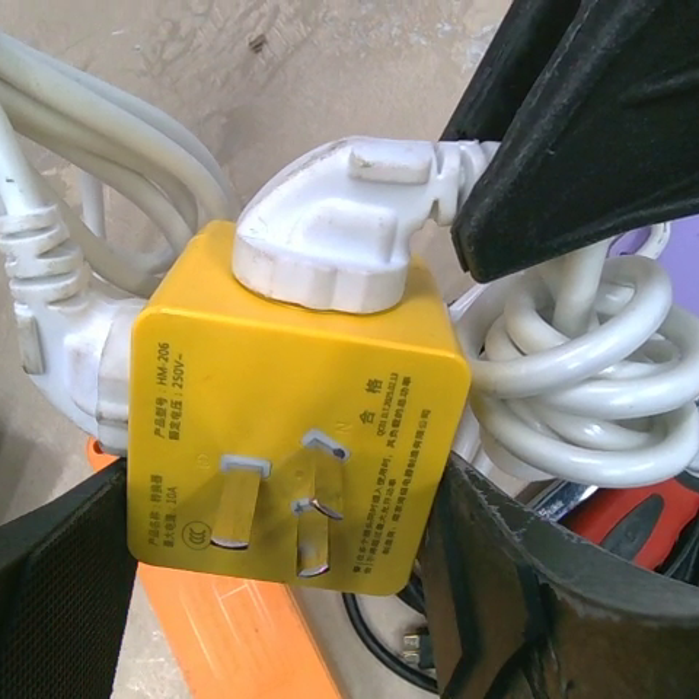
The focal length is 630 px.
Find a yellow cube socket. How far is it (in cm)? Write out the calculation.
Position in the image: (299, 404)
Edges: (131, 380), (447, 449)
Size in the image = √((447 - 131)² + (449 - 380)²) = 323 px
True size ≈ 5.8 cm
Distance from the camera = focal length · true size / size in the image = 630 · 5.8 / 323 = 11.3 cm
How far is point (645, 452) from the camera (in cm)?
11.9
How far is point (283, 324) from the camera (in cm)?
10.6
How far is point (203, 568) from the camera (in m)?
0.13
